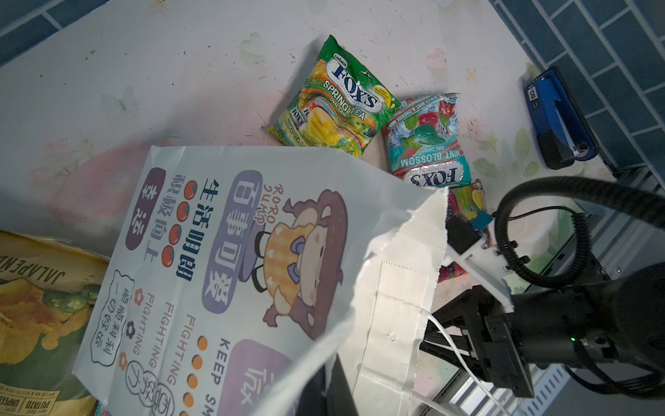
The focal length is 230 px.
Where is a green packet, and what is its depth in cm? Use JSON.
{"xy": [343, 106], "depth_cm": 32.0}
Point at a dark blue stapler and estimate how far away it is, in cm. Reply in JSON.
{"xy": [566, 139], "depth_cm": 38.9}
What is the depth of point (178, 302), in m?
0.154
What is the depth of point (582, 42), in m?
0.405
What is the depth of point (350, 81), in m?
0.325
